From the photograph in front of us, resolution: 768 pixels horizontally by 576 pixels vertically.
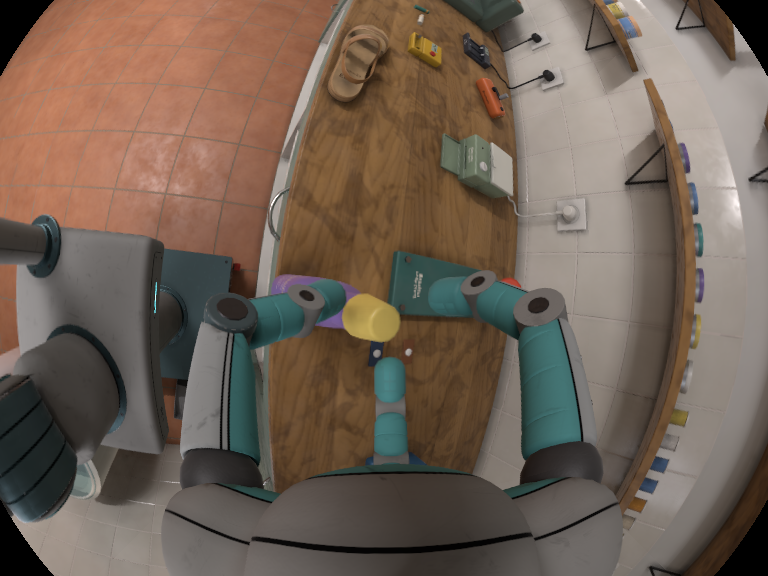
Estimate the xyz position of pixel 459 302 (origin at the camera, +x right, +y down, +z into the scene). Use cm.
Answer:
(3.9, 0.7, 13.2)

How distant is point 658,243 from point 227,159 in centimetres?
156.9

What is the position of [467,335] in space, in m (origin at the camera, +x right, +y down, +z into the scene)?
(0.194, 0.110, 0.587)

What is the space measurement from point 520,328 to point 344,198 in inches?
14.77

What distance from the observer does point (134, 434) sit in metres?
0.220

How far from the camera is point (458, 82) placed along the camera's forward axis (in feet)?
1.769

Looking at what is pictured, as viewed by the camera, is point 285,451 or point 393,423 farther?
point 285,451

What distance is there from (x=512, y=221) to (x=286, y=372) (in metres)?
0.668

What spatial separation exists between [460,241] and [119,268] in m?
0.614

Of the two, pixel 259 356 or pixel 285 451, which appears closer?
pixel 285 451

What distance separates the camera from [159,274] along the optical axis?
29.0 cm

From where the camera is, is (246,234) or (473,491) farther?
(246,234)

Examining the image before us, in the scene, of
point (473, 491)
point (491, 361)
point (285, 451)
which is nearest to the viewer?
point (473, 491)

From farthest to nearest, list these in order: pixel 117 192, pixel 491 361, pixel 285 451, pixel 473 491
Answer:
pixel 117 192 > pixel 491 361 > pixel 285 451 > pixel 473 491

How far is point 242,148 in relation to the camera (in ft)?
3.359

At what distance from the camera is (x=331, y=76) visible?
0.358 meters

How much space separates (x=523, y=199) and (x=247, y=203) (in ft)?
3.699

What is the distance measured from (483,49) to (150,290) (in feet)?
3.466

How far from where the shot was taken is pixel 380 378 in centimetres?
16.9

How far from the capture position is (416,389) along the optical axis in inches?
20.34

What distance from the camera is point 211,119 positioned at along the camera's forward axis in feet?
2.994

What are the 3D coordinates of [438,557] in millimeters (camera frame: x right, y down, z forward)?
(5, 26, 15)

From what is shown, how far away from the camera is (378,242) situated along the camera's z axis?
1.469ft
